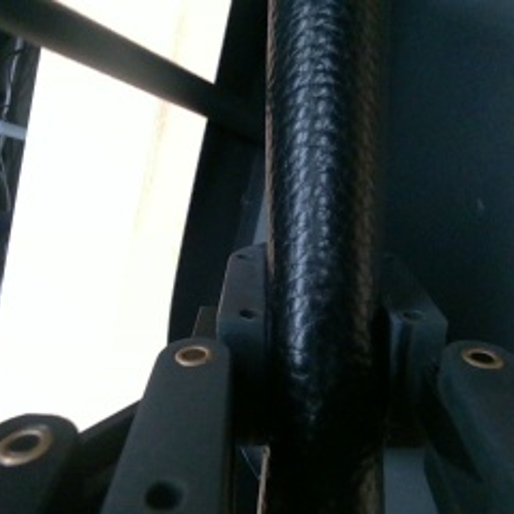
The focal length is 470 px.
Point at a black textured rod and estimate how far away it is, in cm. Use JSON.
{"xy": [324, 478], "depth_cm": 7.8}
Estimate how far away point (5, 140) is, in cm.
163.5
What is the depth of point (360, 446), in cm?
7.9
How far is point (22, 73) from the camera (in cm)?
150.1
